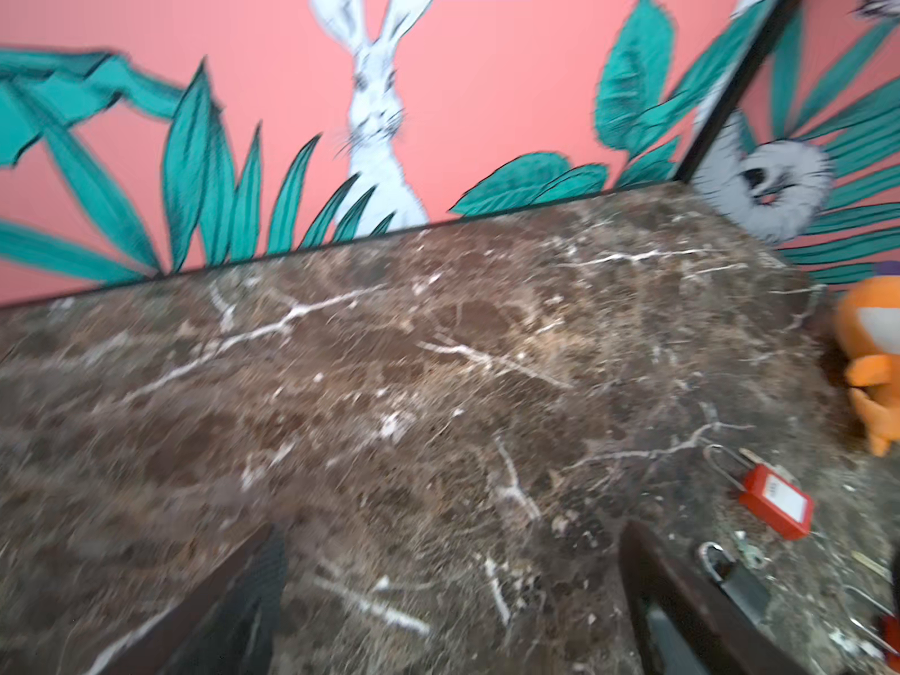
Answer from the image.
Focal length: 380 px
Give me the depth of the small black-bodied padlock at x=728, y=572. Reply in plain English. In camera coordinates, the small black-bodied padlock at x=728, y=572 has a depth of 29.5 centimeters.
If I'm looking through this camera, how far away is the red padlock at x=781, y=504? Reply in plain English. The red padlock at x=781, y=504 has a depth from the camera of 32.6 centimeters.
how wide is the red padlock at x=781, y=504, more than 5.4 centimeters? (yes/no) No
